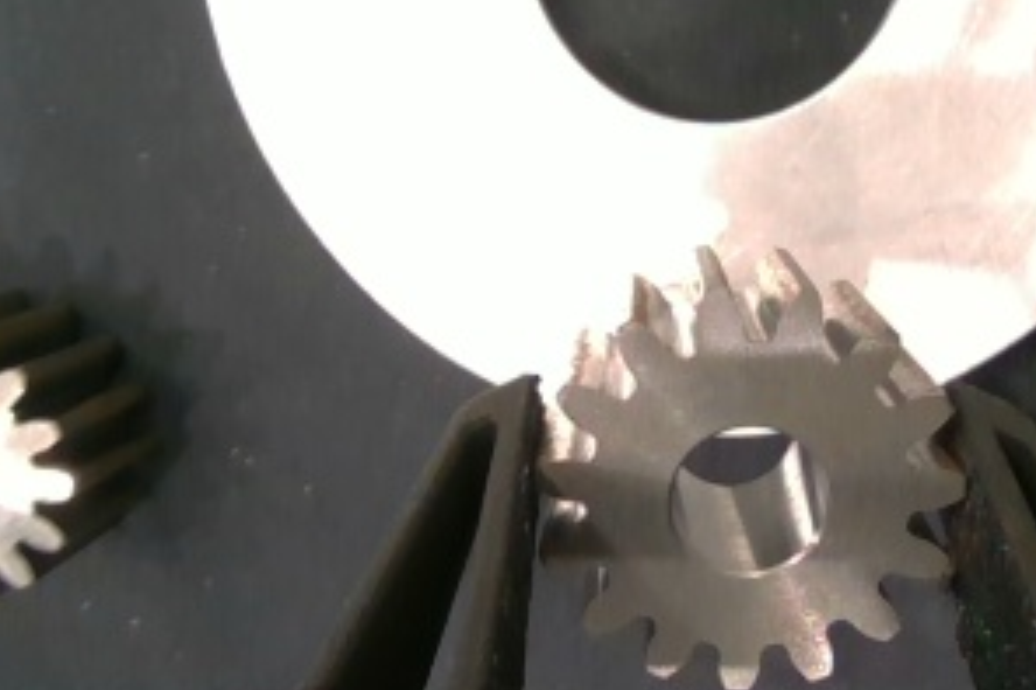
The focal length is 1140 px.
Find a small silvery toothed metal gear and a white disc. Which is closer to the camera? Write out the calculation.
Small silvery toothed metal gear: at (785, 544), depth ≈ 11.3 cm
White disc: at (957, 180), depth ≈ 15.4 cm
Compare the depths: 11.3 < 15.4
Answer: small silvery toothed metal gear
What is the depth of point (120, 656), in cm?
19.1
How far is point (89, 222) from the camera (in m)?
0.168
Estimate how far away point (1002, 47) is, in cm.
14.8
